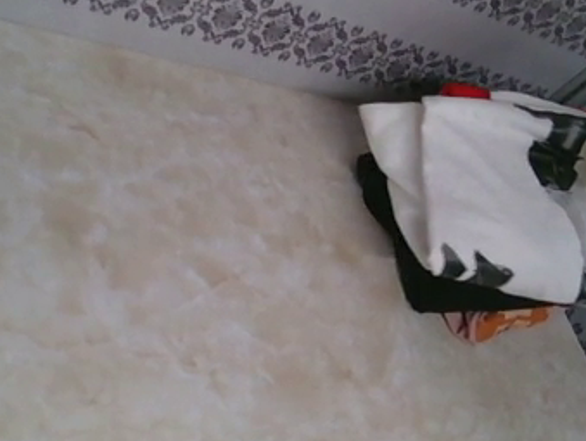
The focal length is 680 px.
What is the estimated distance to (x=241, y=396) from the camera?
518 mm

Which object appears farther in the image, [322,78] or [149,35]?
[322,78]

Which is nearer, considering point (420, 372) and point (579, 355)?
point (420, 372)

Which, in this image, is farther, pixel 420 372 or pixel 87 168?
pixel 420 372

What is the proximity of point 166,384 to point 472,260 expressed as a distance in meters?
0.309

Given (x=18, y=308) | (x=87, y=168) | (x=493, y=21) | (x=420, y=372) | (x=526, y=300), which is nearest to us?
(x=18, y=308)

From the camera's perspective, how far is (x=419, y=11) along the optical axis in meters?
0.740

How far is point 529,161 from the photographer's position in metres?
0.699

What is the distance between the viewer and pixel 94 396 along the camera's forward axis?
0.450 m

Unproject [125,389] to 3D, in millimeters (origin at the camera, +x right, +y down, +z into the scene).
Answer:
(-117, 118, 466)

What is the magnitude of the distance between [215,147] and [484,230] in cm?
26.7

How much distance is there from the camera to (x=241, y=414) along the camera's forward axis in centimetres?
51.0

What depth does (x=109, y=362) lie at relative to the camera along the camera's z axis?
18.54 inches

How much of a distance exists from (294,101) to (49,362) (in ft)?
1.436

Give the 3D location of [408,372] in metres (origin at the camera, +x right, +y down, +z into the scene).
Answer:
(0.107, 0.141, 0.641)

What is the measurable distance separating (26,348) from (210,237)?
195mm

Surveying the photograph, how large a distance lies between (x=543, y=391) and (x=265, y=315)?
34.9 cm

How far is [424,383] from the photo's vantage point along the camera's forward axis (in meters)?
0.644

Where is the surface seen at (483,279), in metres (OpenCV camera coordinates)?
(0.176, 0.055, 0.647)

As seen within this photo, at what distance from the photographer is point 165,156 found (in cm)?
61.3

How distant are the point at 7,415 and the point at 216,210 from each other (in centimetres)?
26.5

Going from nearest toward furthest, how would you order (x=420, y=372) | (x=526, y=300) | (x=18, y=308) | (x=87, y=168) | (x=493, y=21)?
1. (x=18, y=308)
2. (x=87, y=168)
3. (x=420, y=372)
4. (x=526, y=300)
5. (x=493, y=21)

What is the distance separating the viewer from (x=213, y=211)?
24.02 inches
